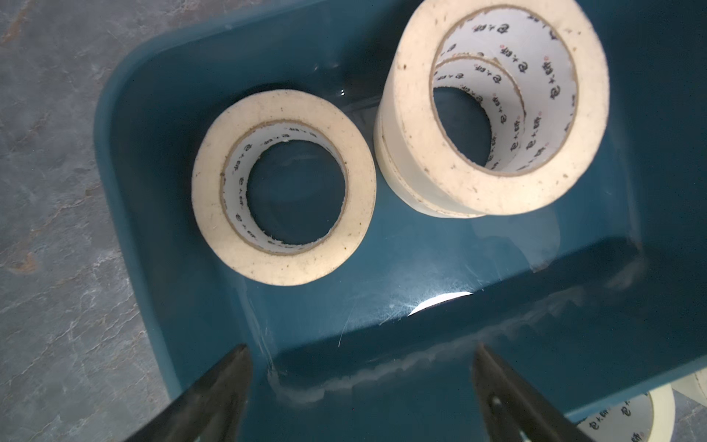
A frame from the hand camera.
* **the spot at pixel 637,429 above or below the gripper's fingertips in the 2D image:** below
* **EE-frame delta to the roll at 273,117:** 5.4 centimeters left, 7.1 centimeters up, 10.4 centimeters forward
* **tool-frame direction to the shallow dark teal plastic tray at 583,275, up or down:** down
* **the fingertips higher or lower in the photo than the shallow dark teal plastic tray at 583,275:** lower
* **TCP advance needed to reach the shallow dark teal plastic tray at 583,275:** 10.3 centimeters
